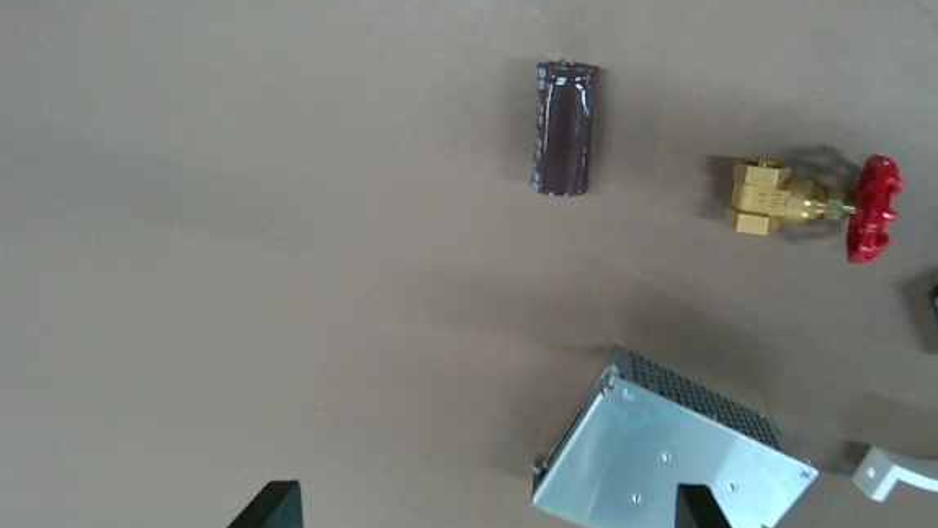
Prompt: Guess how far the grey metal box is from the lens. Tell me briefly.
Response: Close to 347 mm.

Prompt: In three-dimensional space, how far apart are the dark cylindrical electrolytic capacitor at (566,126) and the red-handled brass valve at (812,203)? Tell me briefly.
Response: It comes to 124 mm.

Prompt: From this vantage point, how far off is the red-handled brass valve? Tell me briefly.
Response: It's about 304 mm away.

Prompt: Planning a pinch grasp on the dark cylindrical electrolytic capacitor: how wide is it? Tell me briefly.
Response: Close to 27 mm.

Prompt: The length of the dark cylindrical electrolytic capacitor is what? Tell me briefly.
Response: Maybe 63 mm.

